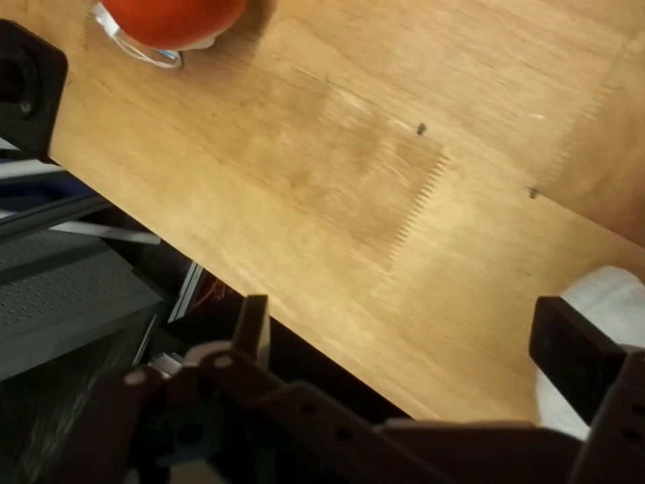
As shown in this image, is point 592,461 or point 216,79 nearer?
point 592,461

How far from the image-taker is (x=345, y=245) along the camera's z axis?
0.976 feet

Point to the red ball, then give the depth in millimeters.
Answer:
(173, 20), 249 millimeters

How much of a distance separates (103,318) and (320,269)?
988mm

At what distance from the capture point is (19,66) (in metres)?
0.364

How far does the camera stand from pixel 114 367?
1.358 meters

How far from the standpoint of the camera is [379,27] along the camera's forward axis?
0.880 feet

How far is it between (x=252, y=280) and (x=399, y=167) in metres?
0.123

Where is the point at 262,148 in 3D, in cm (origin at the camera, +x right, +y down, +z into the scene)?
(-3.8, -5.8, 30.9)

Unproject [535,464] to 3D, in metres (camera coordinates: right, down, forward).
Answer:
(0.037, 0.039, 0.087)

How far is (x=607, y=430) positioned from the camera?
0.087 metres

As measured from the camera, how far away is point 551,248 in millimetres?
254

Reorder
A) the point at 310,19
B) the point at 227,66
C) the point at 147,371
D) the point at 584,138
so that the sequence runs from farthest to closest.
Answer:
the point at 227,66 → the point at 310,19 → the point at 584,138 → the point at 147,371

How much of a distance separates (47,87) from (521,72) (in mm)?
325

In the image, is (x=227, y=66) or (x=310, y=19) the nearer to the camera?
(x=310, y=19)

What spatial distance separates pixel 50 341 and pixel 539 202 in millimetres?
1036

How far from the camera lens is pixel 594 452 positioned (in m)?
0.079

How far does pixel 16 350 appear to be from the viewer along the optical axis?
94.5cm
